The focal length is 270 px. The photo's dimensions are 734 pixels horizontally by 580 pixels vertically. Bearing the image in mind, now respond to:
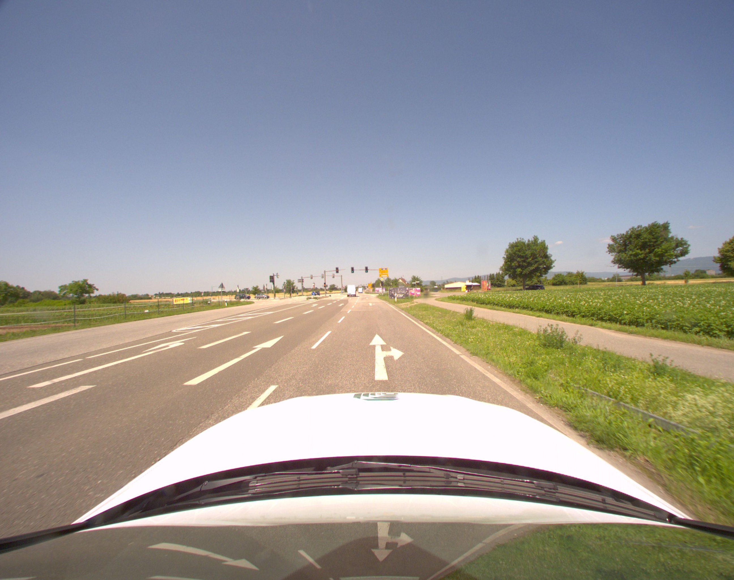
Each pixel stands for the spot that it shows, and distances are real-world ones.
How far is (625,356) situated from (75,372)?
11.3 meters

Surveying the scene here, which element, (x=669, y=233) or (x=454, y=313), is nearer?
(x=454, y=313)

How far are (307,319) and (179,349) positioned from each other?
7661 millimetres

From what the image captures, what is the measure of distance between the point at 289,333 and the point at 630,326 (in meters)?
12.4

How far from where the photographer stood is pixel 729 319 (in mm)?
8296

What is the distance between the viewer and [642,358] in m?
5.60

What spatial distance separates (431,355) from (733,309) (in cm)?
1296

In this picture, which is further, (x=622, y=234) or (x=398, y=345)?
(x=622, y=234)

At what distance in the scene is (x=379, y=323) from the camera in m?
12.6

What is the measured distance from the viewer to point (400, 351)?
6.77 m

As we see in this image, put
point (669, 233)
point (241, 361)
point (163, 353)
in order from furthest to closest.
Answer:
point (669, 233)
point (163, 353)
point (241, 361)

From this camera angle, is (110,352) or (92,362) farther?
(110,352)

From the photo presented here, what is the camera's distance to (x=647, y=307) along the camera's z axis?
40.3ft

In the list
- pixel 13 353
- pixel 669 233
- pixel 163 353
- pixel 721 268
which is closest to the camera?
pixel 163 353

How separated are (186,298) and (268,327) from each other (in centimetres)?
3801

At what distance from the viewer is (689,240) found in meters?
51.6

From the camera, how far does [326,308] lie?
961 inches

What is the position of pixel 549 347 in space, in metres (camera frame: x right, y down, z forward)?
(4.12, 1.35, 6.39)

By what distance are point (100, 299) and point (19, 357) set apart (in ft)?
283

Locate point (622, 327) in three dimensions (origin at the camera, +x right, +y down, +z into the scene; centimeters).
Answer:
(889, 136, 975)

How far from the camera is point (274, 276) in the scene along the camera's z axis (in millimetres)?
71178

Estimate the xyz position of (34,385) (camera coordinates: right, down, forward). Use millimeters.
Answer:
(-5751, 1634, 4678)

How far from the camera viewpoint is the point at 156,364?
595cm
